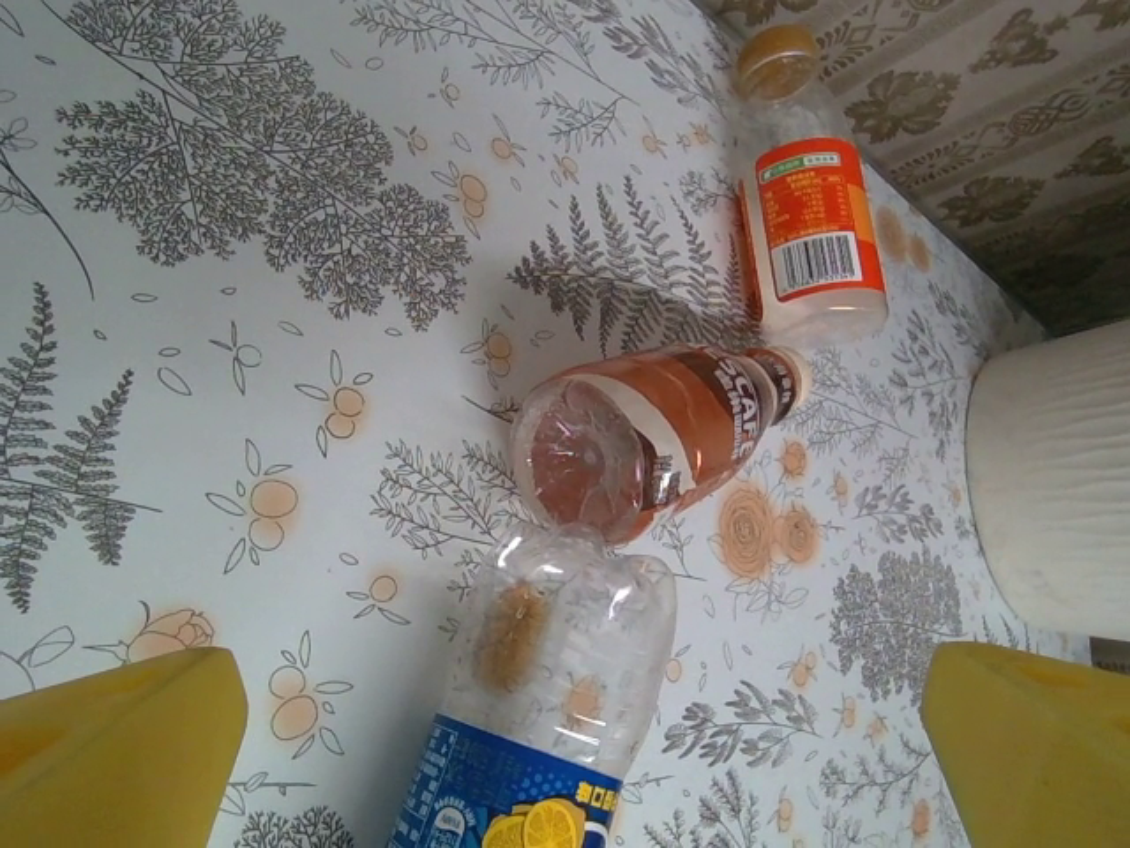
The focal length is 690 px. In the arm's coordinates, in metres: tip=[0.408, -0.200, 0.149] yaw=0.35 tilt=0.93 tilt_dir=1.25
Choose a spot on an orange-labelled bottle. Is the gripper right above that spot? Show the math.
Orange-labelled bottle: pixel (809, 230)
Where the gripper would land: (283, 632)
Gap right in the picture ≈ 0.198 m
Gap up in the picture ≈ 0.167 m
Picture right, in the arm's axes = (cos(yaw), sin(yaw)) = (cos(0.35), sin(0.35)) = (0.939, 0.343)
Picture up, in the arm's axes = (-sin(yaw), cos(yaw)) = (-0.343, 0.939)
Move = gap right * picture right + gap up * picture up = 0.198 * (0.939, 0.343) + 0.167 * (-0.343, 0.939) = (0.129, 0.225) m
New position = tip + move = (0.408, -0.200) + (0.129, 0.225) = (0.537, 0.025) m
Length of the move = sqrt(0.129^2 + 0.225^2) = 0.259 m
Lined up (within 0.02 m)? 0.259 >= 0.02, so no
